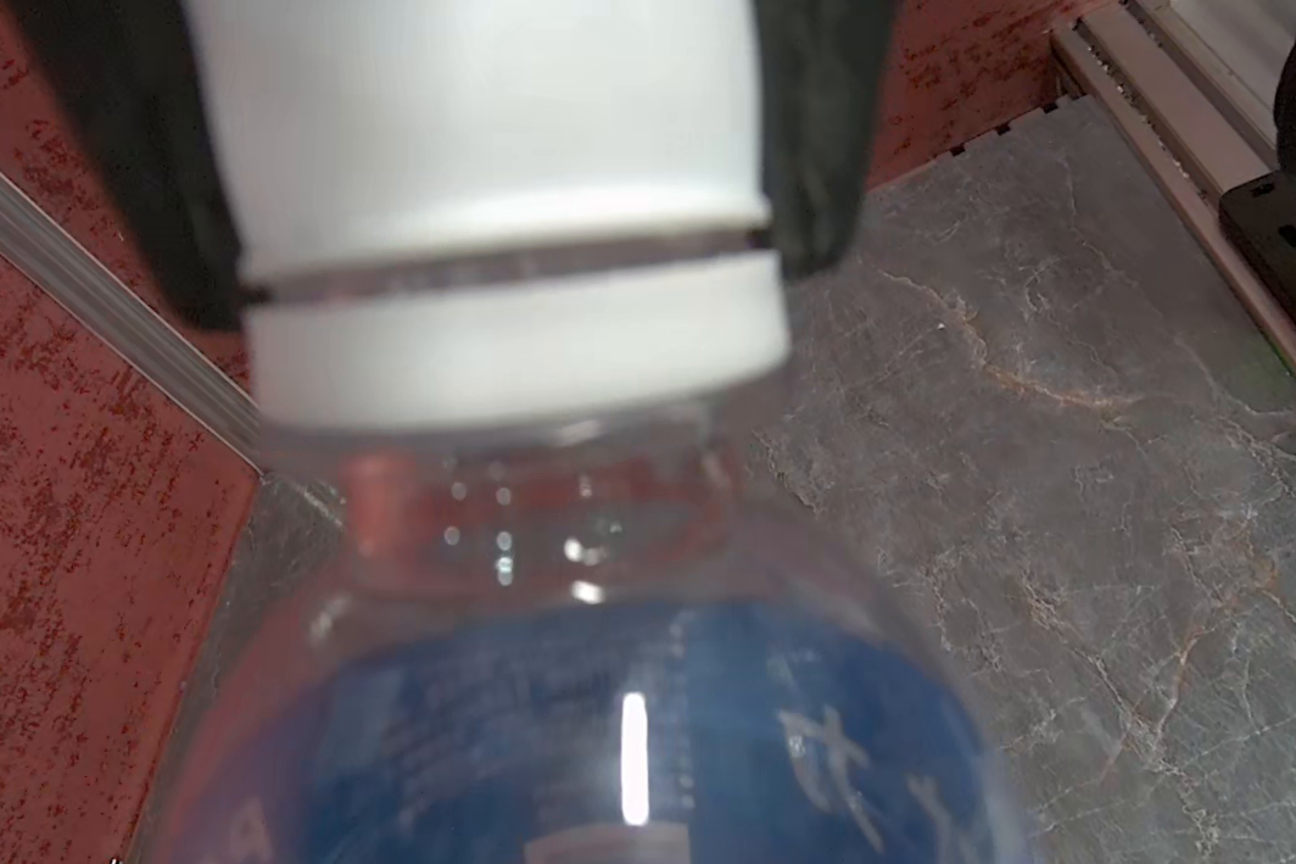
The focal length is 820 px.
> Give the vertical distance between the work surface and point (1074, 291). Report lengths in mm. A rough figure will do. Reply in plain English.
Relative to the work surface, the height of point (1074, 291) is 0 millimetres.
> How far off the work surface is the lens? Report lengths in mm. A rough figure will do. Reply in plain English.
The lens's height over the work surface is 342 millimetres.
